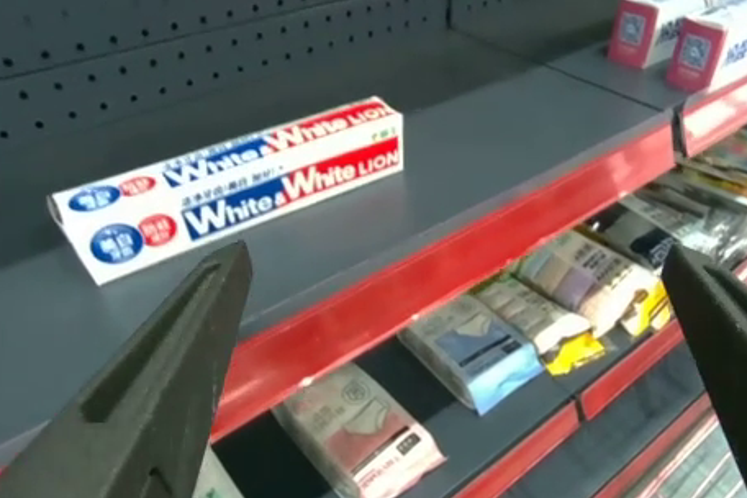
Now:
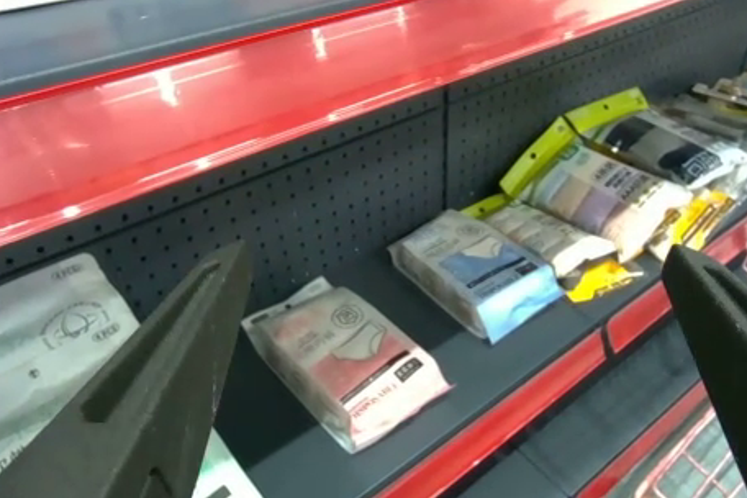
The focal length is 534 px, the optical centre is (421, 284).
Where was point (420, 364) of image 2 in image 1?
[418, 439]
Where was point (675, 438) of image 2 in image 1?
[648, 477]
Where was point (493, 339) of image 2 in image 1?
[481, 411]
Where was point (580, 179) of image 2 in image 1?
[561, 258]
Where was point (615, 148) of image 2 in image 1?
[593, 228]
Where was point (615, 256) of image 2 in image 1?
[590, 332]
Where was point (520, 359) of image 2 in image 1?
[505, 429]
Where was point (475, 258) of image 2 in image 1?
[467, 336]
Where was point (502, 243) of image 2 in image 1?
[490, 320]
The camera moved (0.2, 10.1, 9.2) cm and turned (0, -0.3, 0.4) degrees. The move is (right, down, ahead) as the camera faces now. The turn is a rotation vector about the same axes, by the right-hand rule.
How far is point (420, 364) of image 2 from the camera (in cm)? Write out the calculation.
Match in image 1: (418, 439)
Lens distortion: small
Without the rotation = (418, 439) rotated by (0, 0.3, -0.4) degrees = (422, 439)
Parallax in y = 439 - 364 = 75 px
Pixels from centre = 439 - 284 = 155 px
Depth = (focal length · move down - pixels from centre · move ahead) / parallax = (534 · 10.1 - 155 · 9.2) / 75 = (5393.4 - 1426) / 75 = 3967.4 / 75 = 52.9 cm
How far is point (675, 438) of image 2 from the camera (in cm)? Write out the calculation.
Match in image 1: (648, 477)
Lens distortion: small
Without the rotation = (648, 477) rotated by (0, 0.3, -0.4) degrees = (653, 476)
Parallax in y = 476 - 438 = 38 px
Pixels from centre = 476 - 284 = 192 px
Depth = (focal length · move down - pixels from centre · move ahead) / parallax = (534 · 10.1 - 192 · 9.2) / 38 = (5393.4 - 1766.4) / 38 = 3627 / 38 = 95.4 cm
